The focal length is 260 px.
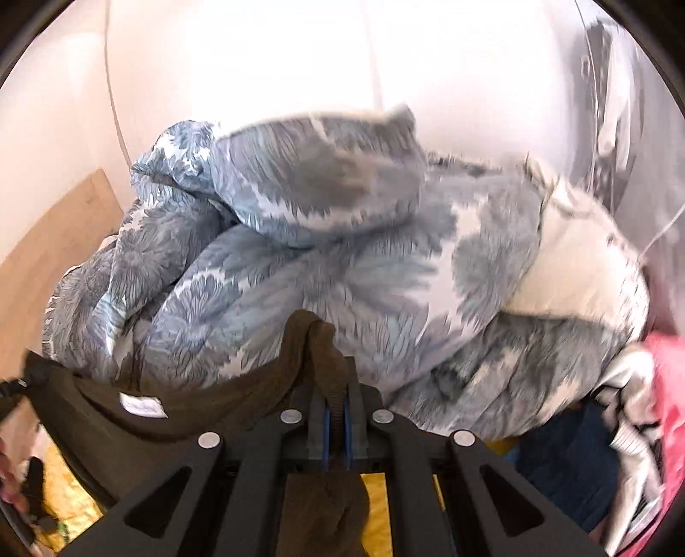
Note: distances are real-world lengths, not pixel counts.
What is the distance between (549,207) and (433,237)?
1.061 feet

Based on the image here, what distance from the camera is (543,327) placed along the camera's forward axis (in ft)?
0.918

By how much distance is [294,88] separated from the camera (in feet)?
1.982

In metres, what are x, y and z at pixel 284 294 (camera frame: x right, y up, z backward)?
(-0.042, 0.001, -0.219)

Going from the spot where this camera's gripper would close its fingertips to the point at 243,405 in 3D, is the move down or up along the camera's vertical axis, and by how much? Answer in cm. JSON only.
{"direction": "down", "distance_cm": 2.2}

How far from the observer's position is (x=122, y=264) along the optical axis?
20.9 cm

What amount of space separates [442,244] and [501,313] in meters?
0.186

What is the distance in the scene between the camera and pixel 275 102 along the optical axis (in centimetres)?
63.2

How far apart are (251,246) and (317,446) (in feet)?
0.834

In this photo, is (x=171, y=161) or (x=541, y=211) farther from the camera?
(x=541, y=211)

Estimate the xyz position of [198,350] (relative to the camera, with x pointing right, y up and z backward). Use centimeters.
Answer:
(-11.8, -4.7, -20.3)

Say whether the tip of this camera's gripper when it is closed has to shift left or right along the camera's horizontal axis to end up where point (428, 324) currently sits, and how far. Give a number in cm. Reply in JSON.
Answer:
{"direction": "right", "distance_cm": 8.0}

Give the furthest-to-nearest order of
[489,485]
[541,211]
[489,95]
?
[489,95] → [541,211] → [489,485]

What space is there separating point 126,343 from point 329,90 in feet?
2.616

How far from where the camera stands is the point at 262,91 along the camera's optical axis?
60.3cm

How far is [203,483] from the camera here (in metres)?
0.046

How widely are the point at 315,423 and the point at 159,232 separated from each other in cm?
29.4

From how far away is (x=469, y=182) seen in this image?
0.308 m

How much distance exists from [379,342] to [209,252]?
206 mm

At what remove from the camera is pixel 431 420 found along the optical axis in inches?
10.28

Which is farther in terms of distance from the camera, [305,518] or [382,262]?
[382,262]

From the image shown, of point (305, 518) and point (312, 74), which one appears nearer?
point (305, 518)

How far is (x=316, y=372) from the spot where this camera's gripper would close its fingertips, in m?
0.027

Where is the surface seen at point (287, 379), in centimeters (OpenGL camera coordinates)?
(-2.3, -4.1, -12.2)

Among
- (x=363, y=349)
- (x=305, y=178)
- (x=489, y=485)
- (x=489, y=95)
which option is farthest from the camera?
(x=489, y=95)

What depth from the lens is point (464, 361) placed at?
11.53 inches

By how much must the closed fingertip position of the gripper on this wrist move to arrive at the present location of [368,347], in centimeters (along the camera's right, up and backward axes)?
(2.6, -0.5, -7.9)
